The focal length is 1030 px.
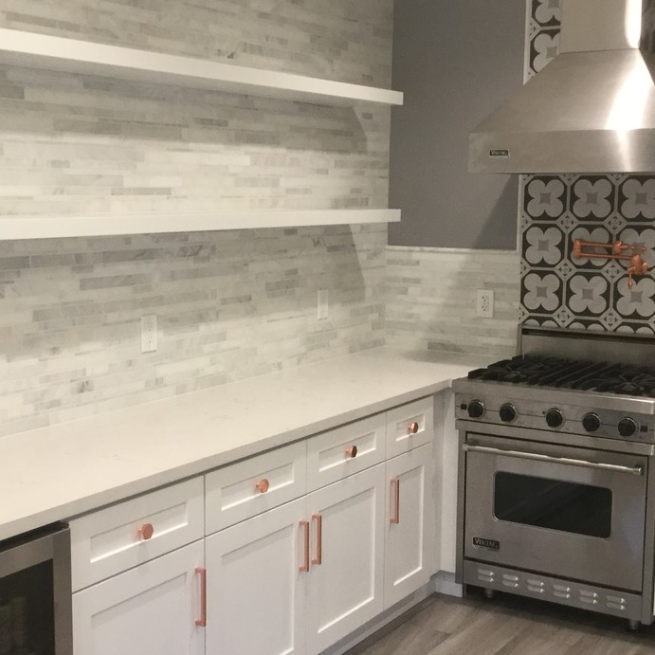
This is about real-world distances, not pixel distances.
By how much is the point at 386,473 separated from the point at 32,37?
1.83m

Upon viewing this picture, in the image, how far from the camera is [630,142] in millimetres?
3392

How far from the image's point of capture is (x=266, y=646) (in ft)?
9.76

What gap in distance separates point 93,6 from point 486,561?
2357 mm

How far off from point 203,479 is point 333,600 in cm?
85

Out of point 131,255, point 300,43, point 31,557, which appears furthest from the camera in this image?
point 300,43

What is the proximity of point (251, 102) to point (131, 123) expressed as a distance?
64cm

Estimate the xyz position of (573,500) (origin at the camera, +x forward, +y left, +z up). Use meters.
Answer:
(3.64, -0.86, -0.61)

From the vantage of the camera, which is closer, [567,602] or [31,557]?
[31,557]

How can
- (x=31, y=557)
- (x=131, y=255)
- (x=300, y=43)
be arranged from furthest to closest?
(x=300, y=43) → (x=131, y=255) → (x=31, y=557)

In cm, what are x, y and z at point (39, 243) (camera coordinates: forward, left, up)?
(290, 81, 24)

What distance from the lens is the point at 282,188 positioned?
12.7 ft

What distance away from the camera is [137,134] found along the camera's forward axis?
319 cm

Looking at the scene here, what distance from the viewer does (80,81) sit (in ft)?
9.74

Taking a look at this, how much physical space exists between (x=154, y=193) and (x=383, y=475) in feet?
3.95

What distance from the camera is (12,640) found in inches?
84.9

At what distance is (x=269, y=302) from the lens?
3.85 metres

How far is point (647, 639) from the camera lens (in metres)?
3.62

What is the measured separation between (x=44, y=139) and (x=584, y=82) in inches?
74.3

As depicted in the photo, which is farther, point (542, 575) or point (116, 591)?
point (542, 575)

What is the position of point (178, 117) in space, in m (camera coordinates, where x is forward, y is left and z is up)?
(3.34, 0.48, 0.68)

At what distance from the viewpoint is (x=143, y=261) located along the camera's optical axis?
3.26 m

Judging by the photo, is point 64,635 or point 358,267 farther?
point 358,267
